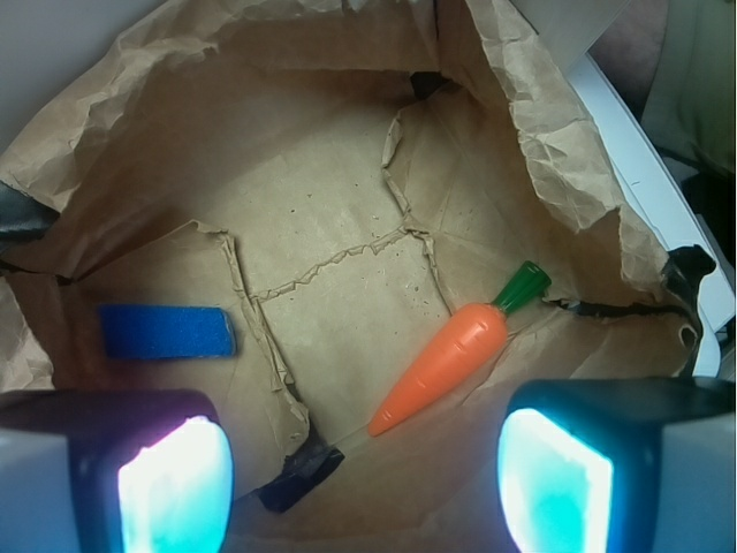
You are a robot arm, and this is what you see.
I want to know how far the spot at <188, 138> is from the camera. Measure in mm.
208 millimetres.
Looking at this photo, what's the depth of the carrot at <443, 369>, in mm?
202 millimetres.
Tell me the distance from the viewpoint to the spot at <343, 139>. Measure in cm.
23.6 centimetres.
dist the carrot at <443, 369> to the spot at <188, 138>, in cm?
18.9 centimetres.
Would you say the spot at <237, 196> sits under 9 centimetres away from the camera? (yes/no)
No.
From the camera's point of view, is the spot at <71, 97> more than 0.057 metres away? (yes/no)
Yes.
